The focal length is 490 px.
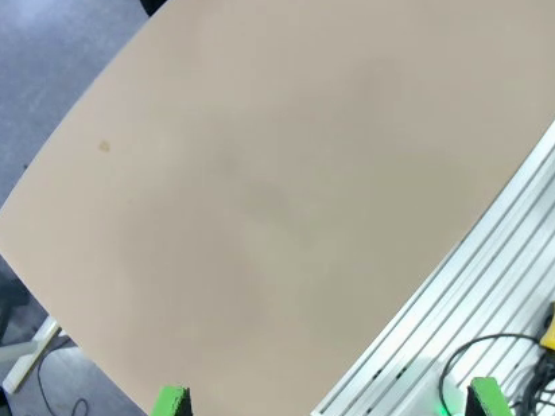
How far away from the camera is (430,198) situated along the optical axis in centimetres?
65.2

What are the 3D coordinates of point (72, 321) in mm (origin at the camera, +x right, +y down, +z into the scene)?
(-325, 168, 706)

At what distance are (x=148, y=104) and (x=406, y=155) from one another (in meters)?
0.40

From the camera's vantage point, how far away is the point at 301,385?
25.16 inches

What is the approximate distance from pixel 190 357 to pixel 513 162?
1.779ft

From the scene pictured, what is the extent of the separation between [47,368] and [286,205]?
1.42m

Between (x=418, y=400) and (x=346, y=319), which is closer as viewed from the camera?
(x=346, y=319)

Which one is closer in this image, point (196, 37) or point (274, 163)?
point (274, 163)

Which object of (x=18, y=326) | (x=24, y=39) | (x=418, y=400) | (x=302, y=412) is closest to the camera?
(x=302, y=412)

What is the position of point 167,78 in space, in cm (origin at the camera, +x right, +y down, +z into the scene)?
(-17.4, -20.4, 74.0)

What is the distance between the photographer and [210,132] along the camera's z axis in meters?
0.71

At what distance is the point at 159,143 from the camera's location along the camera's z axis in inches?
28.52

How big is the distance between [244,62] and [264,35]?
0.176 feet

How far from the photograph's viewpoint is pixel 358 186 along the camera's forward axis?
0.67 meters

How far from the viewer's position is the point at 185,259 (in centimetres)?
69.2

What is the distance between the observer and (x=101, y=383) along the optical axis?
5.213ft

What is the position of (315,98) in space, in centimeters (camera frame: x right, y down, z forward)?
(5.3, -15.9, 69.8)

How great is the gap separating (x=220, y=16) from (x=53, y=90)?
4.464ft

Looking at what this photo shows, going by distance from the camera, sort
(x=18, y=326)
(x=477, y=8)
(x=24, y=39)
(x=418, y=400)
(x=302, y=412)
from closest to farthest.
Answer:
1. (x=302, y=412)
2. (x=477, y=8)
3. (x=418, y=400)
4. (x=18, y=326)
5. (x=24, y=39)

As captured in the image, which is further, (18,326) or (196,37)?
(18,326)

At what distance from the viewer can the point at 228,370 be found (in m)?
0.66

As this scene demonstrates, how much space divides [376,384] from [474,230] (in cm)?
30.5

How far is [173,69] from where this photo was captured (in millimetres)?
741
